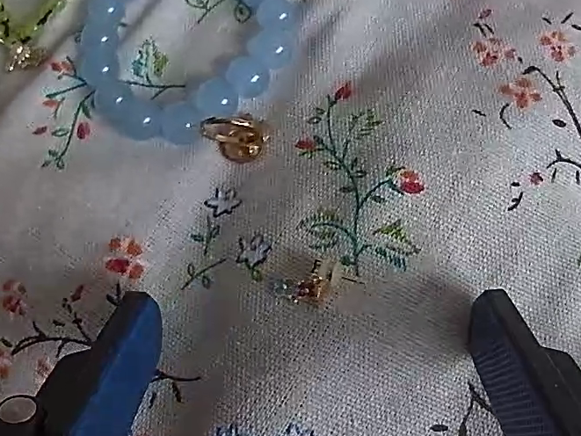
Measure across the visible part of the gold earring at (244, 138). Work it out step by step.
True span ≈ 1.6 cm
Opposite edges: (206, 138), (266, 138)
Span in pixels = 266 - 206 = 60 px
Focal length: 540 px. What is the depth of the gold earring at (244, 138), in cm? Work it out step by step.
Distance from the camera = focal length * true span / span in pixels = 540 * 1.6 / 60 = 14.4 cm
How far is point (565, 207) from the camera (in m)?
0.130
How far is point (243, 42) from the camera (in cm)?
15.8
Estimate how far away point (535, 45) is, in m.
0.147
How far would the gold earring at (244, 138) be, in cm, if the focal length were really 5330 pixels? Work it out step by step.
Distance from the camera = focal length * true span / span in pixels = 5330 * 1.6 / 60 = 142.1 cm
